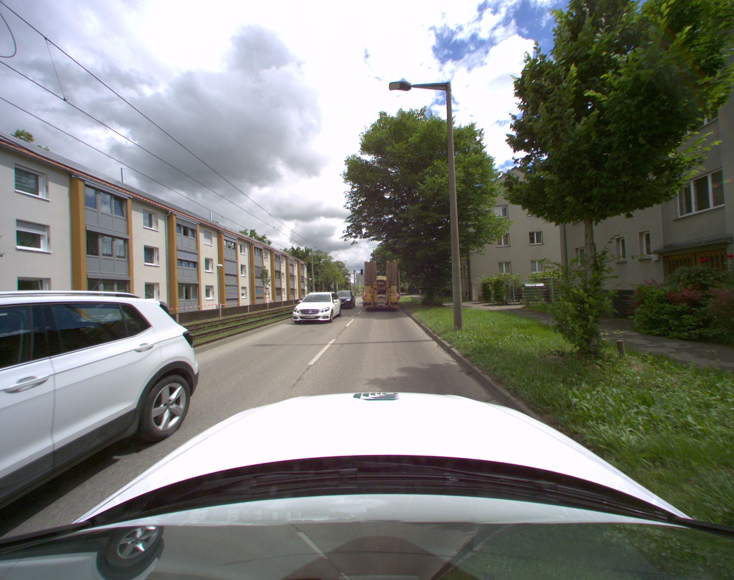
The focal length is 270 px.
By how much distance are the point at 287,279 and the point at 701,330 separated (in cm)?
4802

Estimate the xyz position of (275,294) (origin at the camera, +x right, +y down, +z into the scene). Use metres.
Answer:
(-14.74, 1.01, 41.91)

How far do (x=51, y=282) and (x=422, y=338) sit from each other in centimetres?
1889

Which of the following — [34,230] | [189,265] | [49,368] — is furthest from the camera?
[189,265]

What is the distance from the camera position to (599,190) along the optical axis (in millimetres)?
3768

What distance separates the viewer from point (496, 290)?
1942 centimetres

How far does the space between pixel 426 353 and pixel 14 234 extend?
1915cm

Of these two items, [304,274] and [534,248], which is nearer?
[534,248]

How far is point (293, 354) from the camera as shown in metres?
6.64

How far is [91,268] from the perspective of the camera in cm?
1553

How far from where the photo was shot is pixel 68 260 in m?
14.8

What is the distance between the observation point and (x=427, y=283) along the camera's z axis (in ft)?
69.8

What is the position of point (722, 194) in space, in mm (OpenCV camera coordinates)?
(10121, -2693, 7941)

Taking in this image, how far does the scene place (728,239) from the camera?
782cm

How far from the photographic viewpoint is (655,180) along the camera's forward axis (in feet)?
11.8

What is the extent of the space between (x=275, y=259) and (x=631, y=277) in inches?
1612

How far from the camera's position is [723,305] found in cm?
568

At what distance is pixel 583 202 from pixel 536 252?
23.7 meters

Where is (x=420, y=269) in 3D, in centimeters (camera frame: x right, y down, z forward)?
(359, -135, 2028)

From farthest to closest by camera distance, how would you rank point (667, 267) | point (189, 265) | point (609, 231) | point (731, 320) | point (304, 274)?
1. point (304, 274)
2. point (189, 265)
3. point (609, 231)
4. point (667, 267)
5. point (731, 320)

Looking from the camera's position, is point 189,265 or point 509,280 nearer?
point 509,280

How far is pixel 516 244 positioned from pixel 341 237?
52.2ft

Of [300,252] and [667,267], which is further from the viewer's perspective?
[300,252]
